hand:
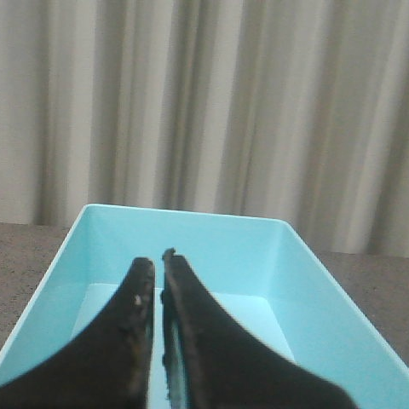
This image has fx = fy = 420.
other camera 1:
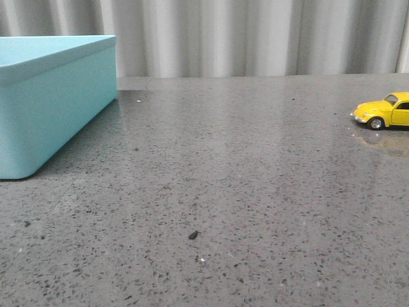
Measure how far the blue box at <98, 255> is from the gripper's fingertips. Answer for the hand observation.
~39.6 centimeters
